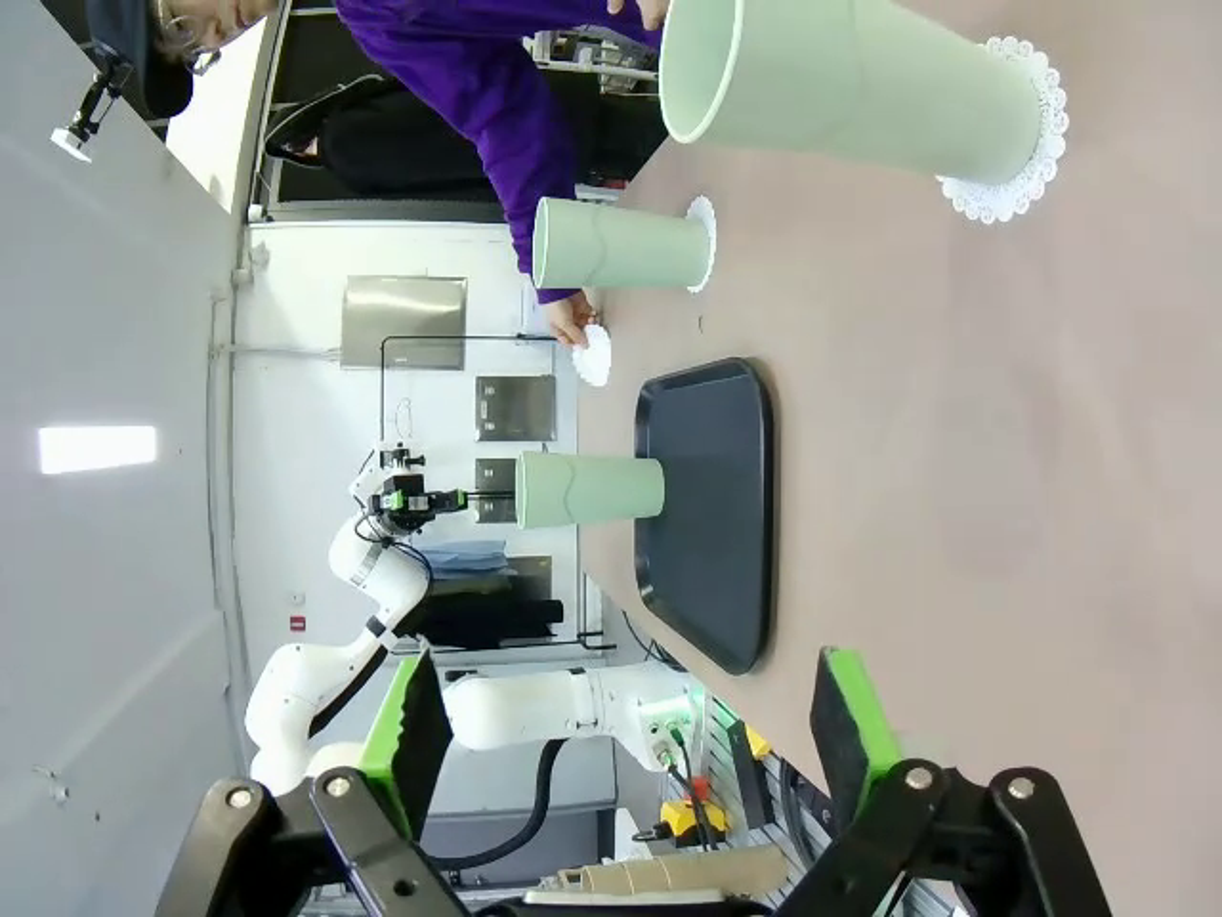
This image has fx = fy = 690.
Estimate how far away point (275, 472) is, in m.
4.041
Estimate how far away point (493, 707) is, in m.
0.936
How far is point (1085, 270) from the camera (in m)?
0.234
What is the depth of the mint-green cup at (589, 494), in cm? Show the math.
True size ~ 7.0 cm
Edges: (589, 457), (589, 522)
Size in pixels = 522 - 457 = 65 px
Distance from the camera = focal length * true size / size in pixels = 690 * 7.0 / 65 = 74.3 cm
